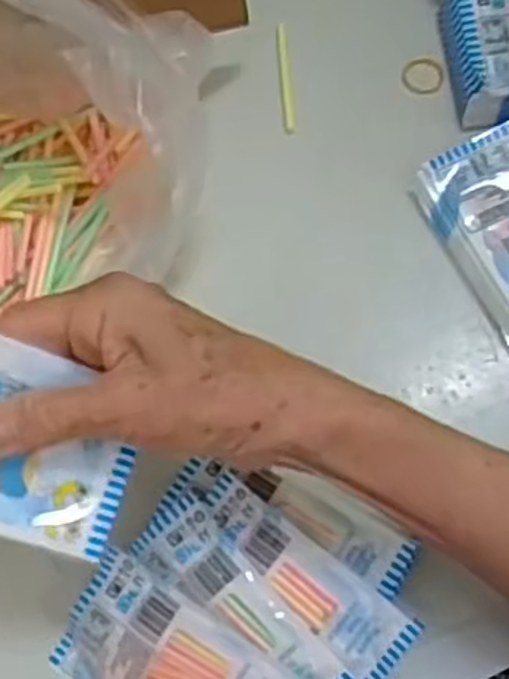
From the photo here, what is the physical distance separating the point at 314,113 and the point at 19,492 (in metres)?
0.25

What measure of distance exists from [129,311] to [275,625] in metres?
0.15

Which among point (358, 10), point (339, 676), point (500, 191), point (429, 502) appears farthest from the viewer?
point (358, 10)

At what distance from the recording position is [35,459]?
0.34m

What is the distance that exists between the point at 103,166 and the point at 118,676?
230 millimetres

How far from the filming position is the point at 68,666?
402mm

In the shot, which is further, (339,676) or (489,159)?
(489,159)

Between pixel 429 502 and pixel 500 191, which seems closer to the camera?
pixel 429 502

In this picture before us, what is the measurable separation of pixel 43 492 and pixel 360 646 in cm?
14.2

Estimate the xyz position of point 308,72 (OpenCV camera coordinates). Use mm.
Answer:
(29, -137, 481)

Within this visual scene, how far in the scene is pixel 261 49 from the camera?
1.591ft

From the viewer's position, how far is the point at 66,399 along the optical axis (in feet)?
1.04

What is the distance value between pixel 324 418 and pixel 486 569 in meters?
0.08

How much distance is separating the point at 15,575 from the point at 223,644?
10.3 centimetres

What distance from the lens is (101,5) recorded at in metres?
0.38

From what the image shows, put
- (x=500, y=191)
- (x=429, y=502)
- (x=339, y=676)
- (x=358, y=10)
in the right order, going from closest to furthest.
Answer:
(x=429, y=502) → (x=339, y=676) → (x=500, y=191) → (x=358, y=10)

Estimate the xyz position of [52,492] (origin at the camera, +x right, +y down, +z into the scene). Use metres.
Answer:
(-0.073, 0.056, 0.339)

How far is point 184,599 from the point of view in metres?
0.38

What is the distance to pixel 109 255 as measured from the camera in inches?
16.90

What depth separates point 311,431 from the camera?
31.7 centimetres

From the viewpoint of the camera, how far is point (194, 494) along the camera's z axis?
39.6 cm

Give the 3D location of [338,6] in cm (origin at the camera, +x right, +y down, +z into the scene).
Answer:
(4.5, -17.6, 49.7)

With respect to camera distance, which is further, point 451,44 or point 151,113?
point 451,44
